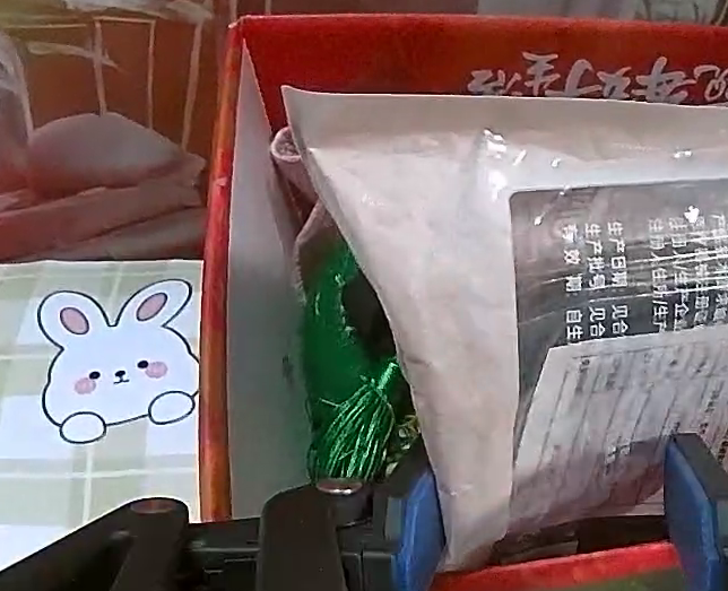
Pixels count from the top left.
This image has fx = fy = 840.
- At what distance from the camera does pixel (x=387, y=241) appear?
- Its depth is about 0.14 m.
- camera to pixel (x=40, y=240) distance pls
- Around 0.46 m.
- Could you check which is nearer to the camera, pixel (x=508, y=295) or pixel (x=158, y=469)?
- Pixel (x=508, y=295) sits closer.
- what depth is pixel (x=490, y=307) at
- 0.14 m, roughly.
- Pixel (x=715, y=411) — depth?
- I'd estimate 0.15 m.
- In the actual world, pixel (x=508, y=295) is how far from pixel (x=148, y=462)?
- ~0.21 m
